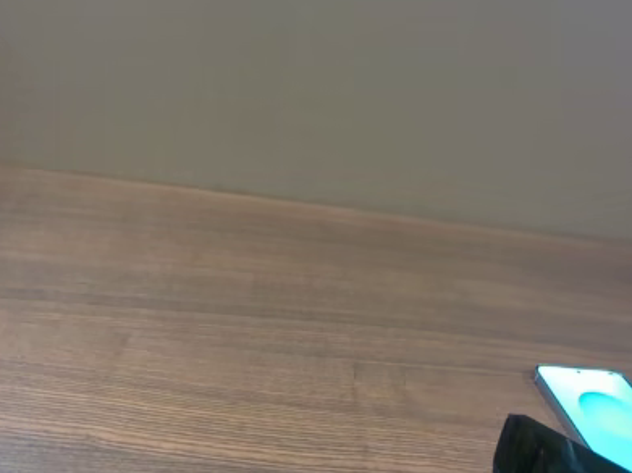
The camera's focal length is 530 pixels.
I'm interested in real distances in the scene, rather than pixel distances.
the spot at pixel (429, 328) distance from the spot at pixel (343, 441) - 153 mm
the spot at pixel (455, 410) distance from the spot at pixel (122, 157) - 437 mm
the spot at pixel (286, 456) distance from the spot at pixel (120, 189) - 385 mm
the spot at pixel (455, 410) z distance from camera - 359 mm
